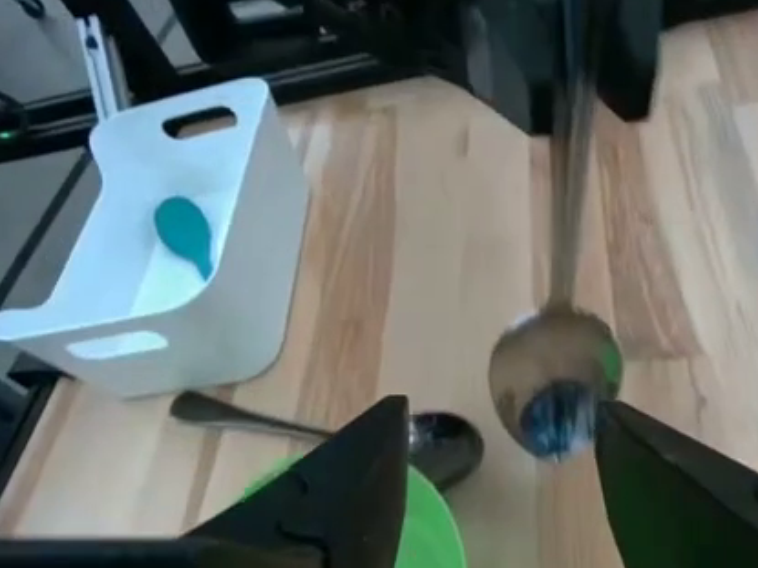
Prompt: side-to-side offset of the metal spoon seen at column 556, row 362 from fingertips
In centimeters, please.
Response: right 1.6 centimetres

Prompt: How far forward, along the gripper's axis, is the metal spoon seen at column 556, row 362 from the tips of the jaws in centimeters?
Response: 4.0 centimetres

